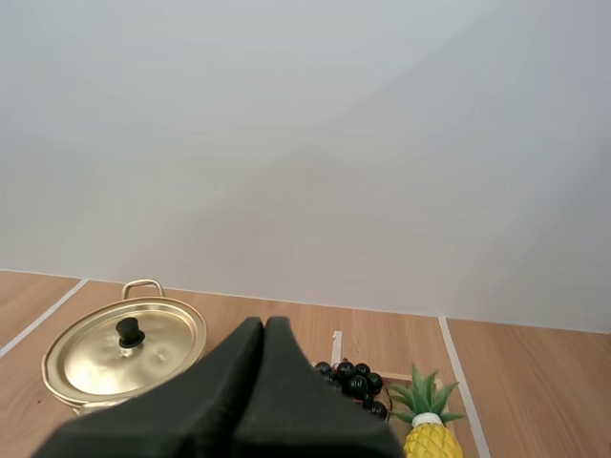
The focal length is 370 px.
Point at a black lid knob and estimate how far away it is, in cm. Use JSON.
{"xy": [130, 334], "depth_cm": 40.4}
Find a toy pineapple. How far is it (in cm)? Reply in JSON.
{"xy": [430, 439], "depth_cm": 33.6}
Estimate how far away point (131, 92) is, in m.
0.49
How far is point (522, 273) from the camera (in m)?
0.54
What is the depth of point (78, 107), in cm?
50.5
